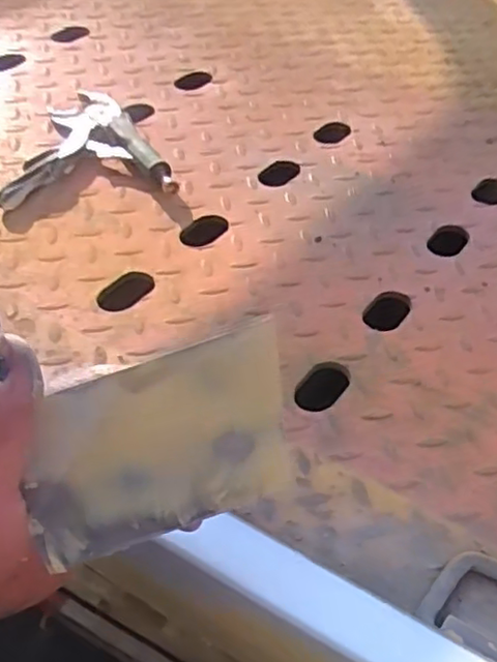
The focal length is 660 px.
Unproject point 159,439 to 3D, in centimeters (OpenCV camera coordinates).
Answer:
(-3.9, 4.9, 29.6)

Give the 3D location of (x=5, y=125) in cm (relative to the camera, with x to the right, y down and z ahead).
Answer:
(-26.0, -21.3, 83.6)

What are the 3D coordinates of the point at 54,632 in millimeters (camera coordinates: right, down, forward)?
(-444, 686, 1461)

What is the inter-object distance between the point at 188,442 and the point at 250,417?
0.097ft

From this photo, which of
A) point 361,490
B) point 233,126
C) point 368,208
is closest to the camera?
point 361,490

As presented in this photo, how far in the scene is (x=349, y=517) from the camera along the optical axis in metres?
0.428

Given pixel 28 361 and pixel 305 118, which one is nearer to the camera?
pixel 28 361

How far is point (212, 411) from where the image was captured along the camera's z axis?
0.293m

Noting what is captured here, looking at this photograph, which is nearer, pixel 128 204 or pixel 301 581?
pixel 301 581

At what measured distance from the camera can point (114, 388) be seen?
29.7 cm

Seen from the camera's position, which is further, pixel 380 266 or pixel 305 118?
pixel 305 118

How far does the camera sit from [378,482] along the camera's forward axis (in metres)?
0.449

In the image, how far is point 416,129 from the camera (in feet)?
2.686

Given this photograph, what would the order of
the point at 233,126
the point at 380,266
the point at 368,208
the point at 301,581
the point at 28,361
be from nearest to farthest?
the point at 28,361
the point at 301,581
the point at 380,266
the point at 368,208
the point at 233,126

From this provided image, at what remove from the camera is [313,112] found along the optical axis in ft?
2.811

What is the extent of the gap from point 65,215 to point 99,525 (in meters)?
0.456

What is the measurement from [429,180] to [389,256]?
14.0 centimetres

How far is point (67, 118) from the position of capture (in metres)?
0.823

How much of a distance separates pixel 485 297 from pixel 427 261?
71mm

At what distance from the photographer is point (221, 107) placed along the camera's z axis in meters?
0.867

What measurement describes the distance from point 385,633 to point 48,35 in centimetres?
93.6

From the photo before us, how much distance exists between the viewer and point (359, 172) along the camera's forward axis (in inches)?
29.89

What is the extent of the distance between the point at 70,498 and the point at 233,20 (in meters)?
0.919
